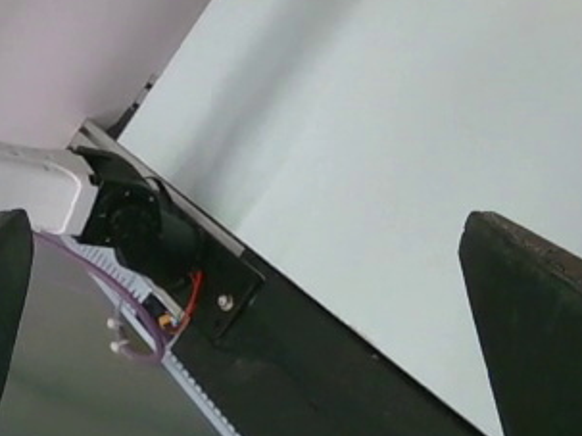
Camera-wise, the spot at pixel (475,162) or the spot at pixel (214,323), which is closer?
the spot at pixel (475,162)
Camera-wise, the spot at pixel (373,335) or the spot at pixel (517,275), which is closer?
the spot at pixel (517,275)
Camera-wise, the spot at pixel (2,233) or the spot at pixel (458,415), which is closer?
the spot at pixel (2,233)
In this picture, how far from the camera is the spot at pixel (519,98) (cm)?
58.2 cm
